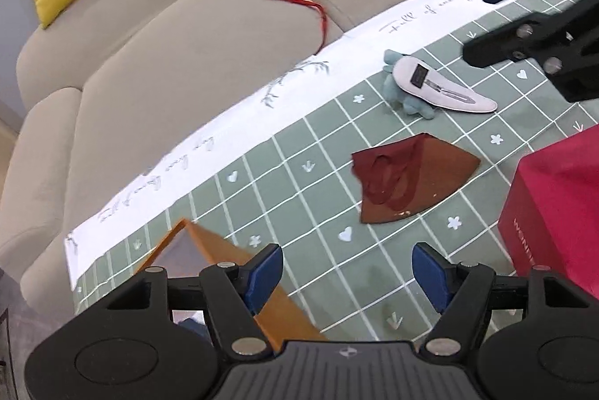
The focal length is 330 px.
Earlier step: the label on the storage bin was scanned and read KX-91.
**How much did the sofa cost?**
Can't tell from the photo.

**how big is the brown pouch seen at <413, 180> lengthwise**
12.7 cm.

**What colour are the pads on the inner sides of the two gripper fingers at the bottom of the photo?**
The pads are dark blue.

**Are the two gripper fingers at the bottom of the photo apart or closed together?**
The two fingers are apart, with a gap between them.

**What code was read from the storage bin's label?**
KX-91

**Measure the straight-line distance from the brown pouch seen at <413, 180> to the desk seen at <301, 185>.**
12.6 cm.

